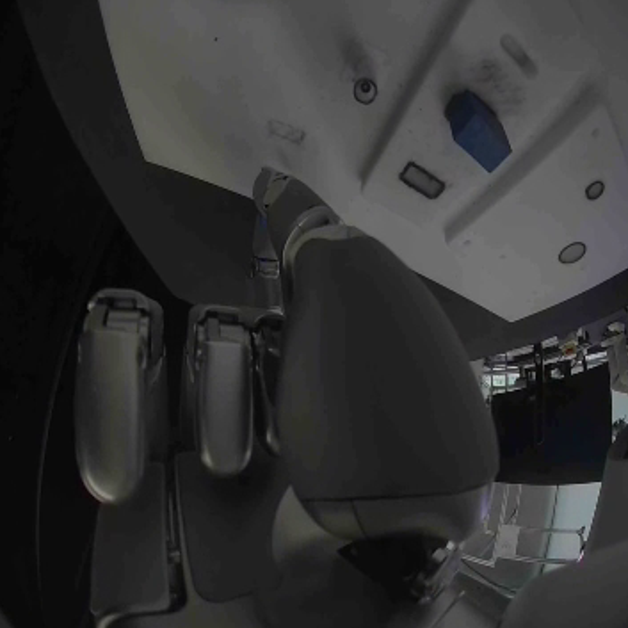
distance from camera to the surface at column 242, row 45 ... 3.0 inches
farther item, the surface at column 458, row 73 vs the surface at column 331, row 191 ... the surface at column 331, row 191
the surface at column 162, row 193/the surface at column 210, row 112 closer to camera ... the surface at column 210, row 112
